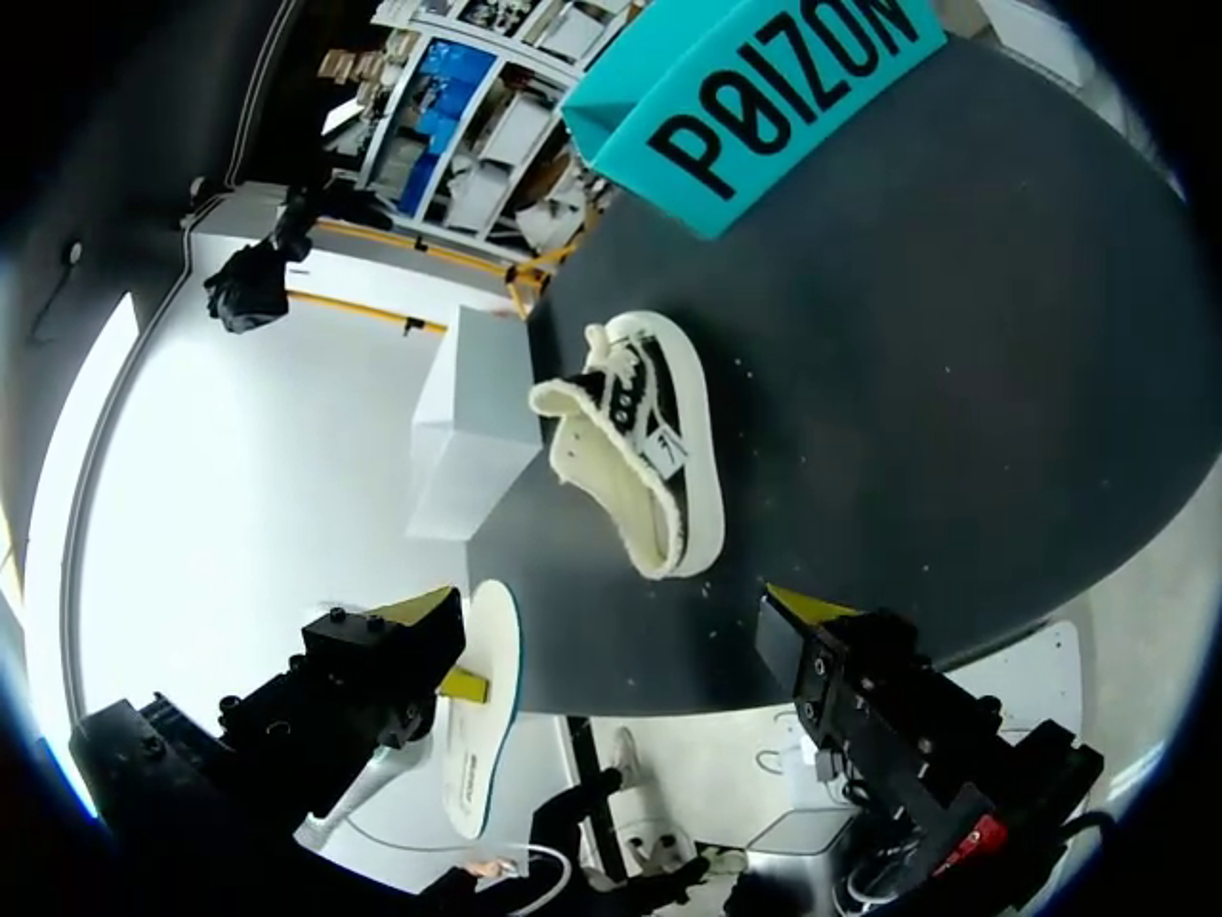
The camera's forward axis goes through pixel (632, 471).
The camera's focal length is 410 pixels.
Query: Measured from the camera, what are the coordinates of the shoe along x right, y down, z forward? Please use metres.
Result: (0.020, -0.018, 0.307)
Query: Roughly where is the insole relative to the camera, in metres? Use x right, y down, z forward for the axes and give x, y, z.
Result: (-0.108, 0.209, 0.258)
